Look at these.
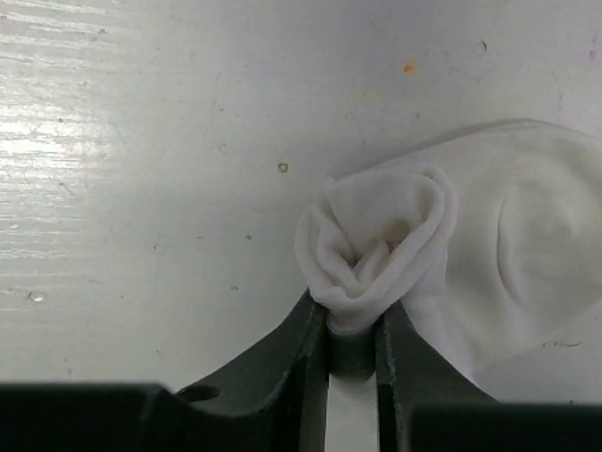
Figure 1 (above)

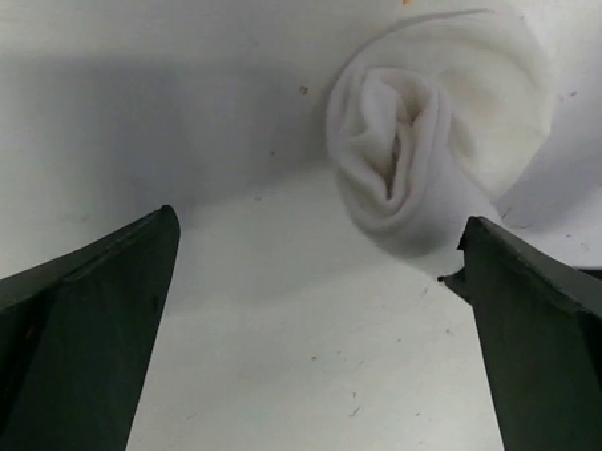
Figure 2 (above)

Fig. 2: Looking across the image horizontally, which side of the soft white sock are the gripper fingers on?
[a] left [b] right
a
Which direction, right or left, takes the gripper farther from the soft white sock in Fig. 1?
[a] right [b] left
b
